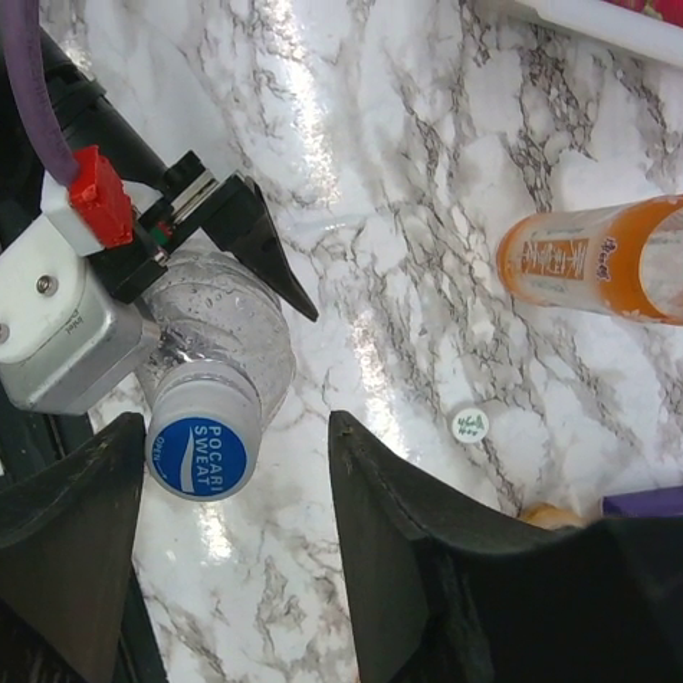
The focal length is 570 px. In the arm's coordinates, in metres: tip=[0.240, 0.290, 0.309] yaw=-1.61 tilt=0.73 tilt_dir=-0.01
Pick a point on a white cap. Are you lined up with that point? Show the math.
White cap: pixel (206, 424)
Going straight down, the gripper lands at: (236, 422)
Error right in the picture ≈ -0.007 m
Error up in the picture ≈ 0.001 m
Picture right, in the arm's axes = (cos(yaw), sin(yaw)) = (cos(-1.61), sin(-1.61)) = (-0.039, -0.999)
Picture up, in the arm's axes = (-sin(yaw), cos(yaw)) = (0.999, -0.039)
Move = error right × picture right + error up × picture up = -0.007 × (-0.039, -0.999) + 0.001 × (0.999, -0.039) = (0.001, 0.007) m
Target = tip + move = (0.240, 0.290) + (0.001, 0.007) = (0.241, 0.297) m
Length of the move = √(0.001² + 0.007²) = 0.007 m
Lined up (within 0.02 m)? 0.007 < 0.02, so yes
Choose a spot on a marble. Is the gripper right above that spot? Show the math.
Marble: pixel (401, 128)
Going straight down, the gripper lands at: (236, 422)
Error right in the picture ≈ 0.105 m
Error up in the picture ≈ 0.140 m
Picture right, in the arm's axes = (cos(yaw), sin(yaw)) = (cos(-1.61), sin(-1.61)) = (-0.039, -0.999)
Picture up, in the arm's axes = (-sin(yaw), cos(yaw)) = (0.999, -0.039)
Move = error right × picture right + error up × picture up = 0.105 × (-0.039, -0.999) + 0.140 × (0.999, -0.039) = (0.136, -0.110) m
Target = tip + move = (0.240, 0.290) + (0.136, -0.110) = (0.376, 0.180) m
Length of the move = √(0.136² + (-0.110)²) = 0.175 m
Lined up (within 0.02 m)? 0.175 ≥ 0.02, so no
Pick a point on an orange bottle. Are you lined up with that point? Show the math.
Orange bottle: pixel (637, 262)
Going straight down, the gripper lands at: (236, 422)
Error right in the picture ≈ 0.175 m
Error up in the picture ≈ 0.041 m
Picture right, in the arm's axes = (cos(yaw), sin(yaw)) = (cos(-1.61), sin(-1.61)) = (-0.039, -0.999)
Picture up, in the arm's axes = (-sin(yaw), cos(yaw)) = (0.999, -0.039)
Move = error right × picture right + error up × picture up = 0.175 × (-0.039, -0.999) + 0.041 × (0.999, -0.039) = (0.034, -0.176) m
Target = tip + move = (0.240, 0.290) + (0.034, -0.176) = (0.274, 0.114) m
Length of the move = √(0.034² + (-0.176)²) = 0.179 m
Lined up (within 0.02 m)? 0.179 ≥ 0.02, so no
